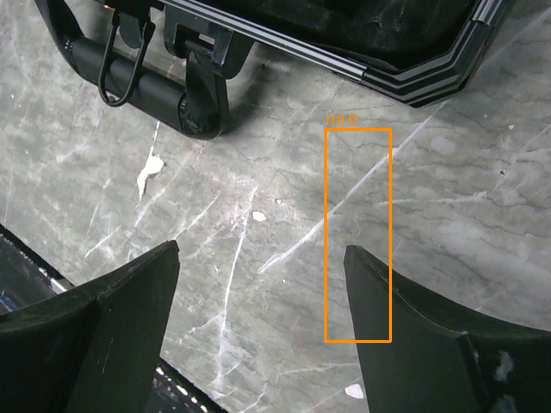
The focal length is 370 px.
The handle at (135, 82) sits 0.198 meters from the camera.
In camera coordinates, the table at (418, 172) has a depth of 0.165 meters.
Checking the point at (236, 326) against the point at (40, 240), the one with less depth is the point at (236, 326).
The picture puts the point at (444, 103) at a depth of 0.156 meters.
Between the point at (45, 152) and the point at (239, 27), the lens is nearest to the point at (239, 27).
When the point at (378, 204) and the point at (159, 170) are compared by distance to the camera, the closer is the point at (378, 204).
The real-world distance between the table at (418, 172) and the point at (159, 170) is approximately 0.153 meters.
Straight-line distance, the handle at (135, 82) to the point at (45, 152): 0.137 meters.
